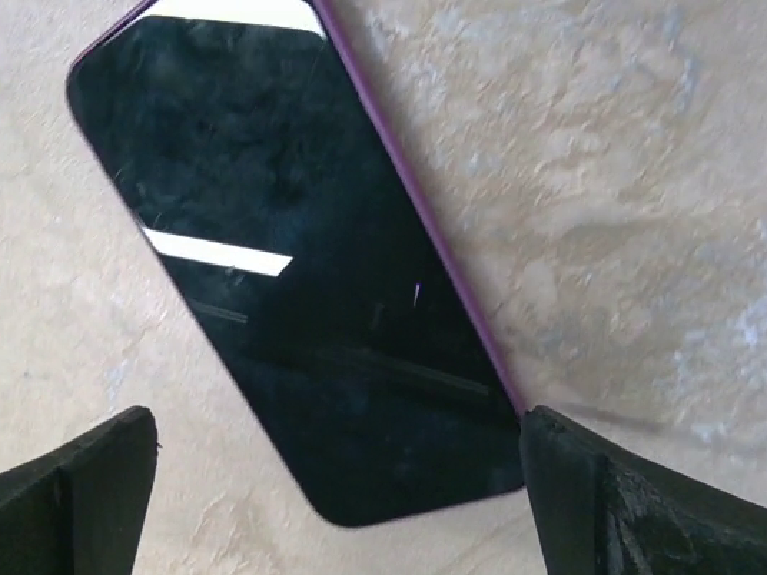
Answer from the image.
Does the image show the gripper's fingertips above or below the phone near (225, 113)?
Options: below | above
below
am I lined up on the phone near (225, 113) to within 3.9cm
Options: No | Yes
No
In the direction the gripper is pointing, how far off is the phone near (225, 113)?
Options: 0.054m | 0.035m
0.054m
